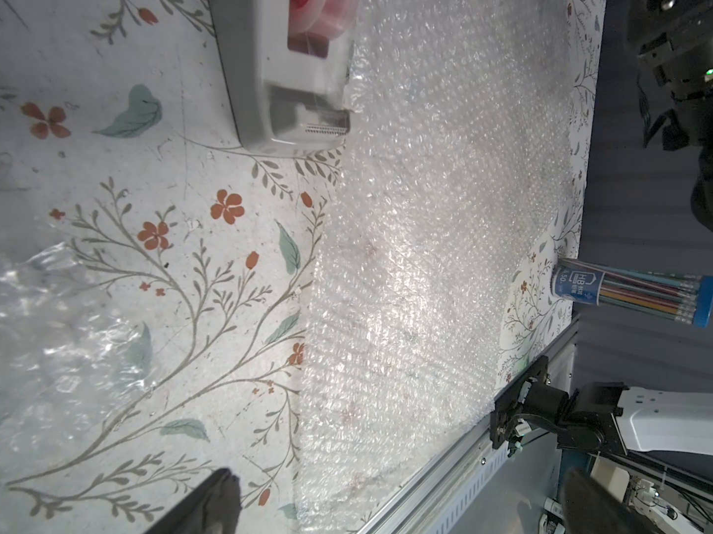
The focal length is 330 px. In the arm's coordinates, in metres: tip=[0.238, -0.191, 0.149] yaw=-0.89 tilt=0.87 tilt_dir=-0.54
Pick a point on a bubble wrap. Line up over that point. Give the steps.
Bubble wrap: pixel (458, 171)
Spot straight below the gripper: (217, 360)
Error right in the picture: about 0.226 m
Error up in the picture: about 0.114 m
Picture right, in the arm's axes = (cos(yaw), sin(yaw)) = (cos(-0.89), sin(-0.89)) = (0.629, -0.777)
Picture up, in the arm's axes = (-sin(yaw), cos(yaw)) = (0.777, 0.629)
Move = error right * picture right + error up * picture up = 0.226 * (0.629, -0.777) + 0.114 * (0.777, 0.629) = (0.231, -0.104) m
New position = tip + move = (0.238, -0.191) + (0.231, -0.104) = (0.469, -0.295) m
Distance to move = sqrt(0.231^2 + (-0.104)^2) = 0.253 m
Lined up before the move (within 0.02 m)? 0.253 >= 0.02, so no
